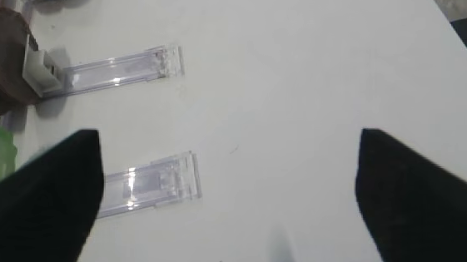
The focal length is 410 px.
Which way is the patties @ (0, 58) from the gripper, left or right?
A: left B: right
A: left
Robot, how far forward along the tool axis is the patties @ (0, 58) from your fingertips?
A: 72.5 centimeters B: 11.3 centimeters C: 39.0 centimeters D: 21.0 centimeters
D: 21.0 centimeters
